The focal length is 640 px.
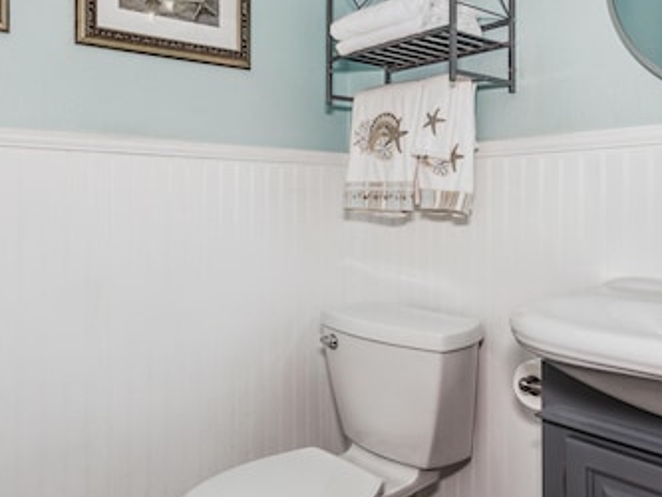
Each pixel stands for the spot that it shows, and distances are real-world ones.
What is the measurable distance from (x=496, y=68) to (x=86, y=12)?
1.02 m

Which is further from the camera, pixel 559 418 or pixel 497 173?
pixel 497 173

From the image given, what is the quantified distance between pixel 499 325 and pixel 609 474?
62cm

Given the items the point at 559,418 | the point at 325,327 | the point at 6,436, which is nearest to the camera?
the point at 559,418

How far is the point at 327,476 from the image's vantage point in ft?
4.93

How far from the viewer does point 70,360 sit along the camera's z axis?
1.53 m

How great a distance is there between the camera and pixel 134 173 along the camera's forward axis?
62.6 inches

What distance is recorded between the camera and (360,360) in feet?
5.39

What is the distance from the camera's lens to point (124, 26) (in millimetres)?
1557

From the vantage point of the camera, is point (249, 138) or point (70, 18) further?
point (249, 138)

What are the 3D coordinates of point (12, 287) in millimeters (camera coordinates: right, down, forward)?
(-708, 83, 1443)

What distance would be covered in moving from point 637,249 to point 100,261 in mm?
1213

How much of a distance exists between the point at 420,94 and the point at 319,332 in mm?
795

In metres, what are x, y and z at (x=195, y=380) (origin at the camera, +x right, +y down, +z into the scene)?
(-0.36, 0.35, 1.74)

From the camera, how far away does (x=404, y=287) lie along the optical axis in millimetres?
1852

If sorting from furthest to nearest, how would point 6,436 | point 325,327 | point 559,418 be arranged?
1. point 325,327
2. point 6,436
3. point 559,418

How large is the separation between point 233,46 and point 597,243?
3.52 feet

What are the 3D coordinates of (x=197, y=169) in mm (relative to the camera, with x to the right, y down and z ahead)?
(-354, -212, 1698)

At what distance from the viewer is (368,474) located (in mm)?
1517

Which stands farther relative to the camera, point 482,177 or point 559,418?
point 482,177

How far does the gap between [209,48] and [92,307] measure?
74 cm

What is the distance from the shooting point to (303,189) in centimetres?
192

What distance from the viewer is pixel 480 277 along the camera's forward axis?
166cm
